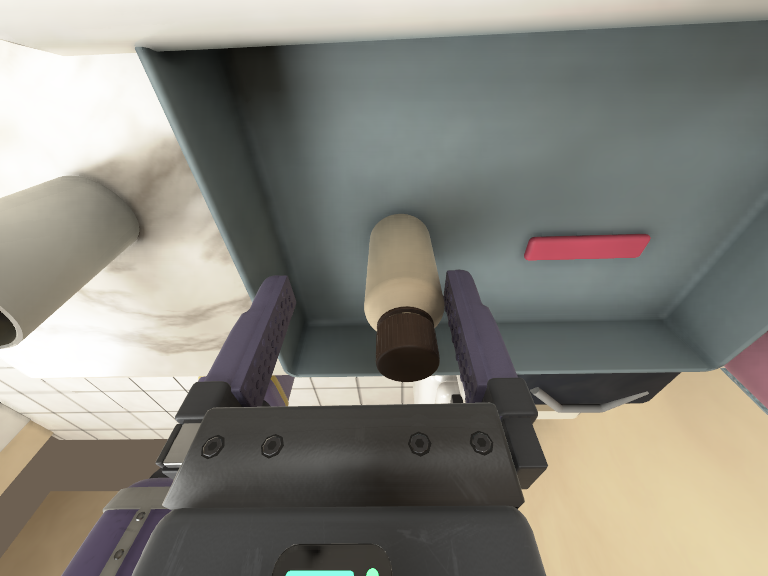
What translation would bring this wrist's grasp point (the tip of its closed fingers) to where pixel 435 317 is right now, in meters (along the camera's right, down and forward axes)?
(0.029, 0.013, -0.010)

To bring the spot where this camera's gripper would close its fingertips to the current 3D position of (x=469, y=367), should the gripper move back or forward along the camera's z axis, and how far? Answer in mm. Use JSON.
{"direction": "back", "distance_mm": 41}

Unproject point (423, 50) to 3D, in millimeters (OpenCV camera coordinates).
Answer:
(16, -97, 117)

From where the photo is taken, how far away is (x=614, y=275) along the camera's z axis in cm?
19.2

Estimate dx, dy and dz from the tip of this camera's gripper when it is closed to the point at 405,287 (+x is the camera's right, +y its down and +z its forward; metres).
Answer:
(0.016, 0.000, -0.015)

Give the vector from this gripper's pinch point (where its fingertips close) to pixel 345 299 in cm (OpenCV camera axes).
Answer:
(-2.1, 0.9, 7.8)

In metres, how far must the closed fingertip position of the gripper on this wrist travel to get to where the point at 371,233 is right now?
0.048

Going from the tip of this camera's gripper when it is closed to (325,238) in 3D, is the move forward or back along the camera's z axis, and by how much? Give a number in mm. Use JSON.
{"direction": "forward", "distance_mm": 45}

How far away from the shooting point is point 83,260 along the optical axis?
138 millimetres

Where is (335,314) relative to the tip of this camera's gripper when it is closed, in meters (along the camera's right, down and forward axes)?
(-0.030, 0.021, 0.088)

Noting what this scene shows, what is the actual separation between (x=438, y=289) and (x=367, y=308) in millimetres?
31

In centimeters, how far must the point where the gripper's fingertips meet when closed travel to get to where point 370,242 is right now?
3.9

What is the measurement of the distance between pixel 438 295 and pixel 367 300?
3.0 cm

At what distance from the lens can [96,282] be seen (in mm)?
204

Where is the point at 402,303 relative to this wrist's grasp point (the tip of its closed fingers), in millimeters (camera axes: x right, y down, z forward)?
(15, 7, -16)

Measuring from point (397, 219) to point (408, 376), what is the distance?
0.084 m

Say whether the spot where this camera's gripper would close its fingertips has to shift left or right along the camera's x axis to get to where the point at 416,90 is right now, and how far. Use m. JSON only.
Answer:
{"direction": "right", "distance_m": 0.021}

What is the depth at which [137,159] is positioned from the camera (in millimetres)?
149

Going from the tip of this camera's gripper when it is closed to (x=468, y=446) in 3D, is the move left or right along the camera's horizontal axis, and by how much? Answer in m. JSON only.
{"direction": "right", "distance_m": 0.025}

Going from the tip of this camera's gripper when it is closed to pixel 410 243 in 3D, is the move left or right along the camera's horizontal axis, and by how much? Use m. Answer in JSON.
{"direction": "right", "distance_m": 0.020}
